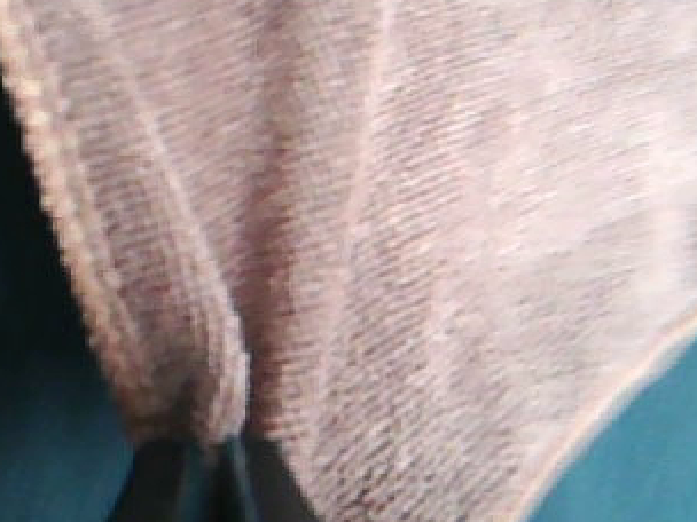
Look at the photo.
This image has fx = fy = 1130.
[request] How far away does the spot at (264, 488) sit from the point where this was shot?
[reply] 0.104 meters
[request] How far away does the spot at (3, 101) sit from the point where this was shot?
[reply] 0.130 meters
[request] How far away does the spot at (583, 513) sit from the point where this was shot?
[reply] 0.228 meters
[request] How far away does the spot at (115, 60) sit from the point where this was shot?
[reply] 0.138 meters
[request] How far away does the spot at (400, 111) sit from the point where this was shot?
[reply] 0.174 meters
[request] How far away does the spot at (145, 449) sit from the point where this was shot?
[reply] 0.112 meters
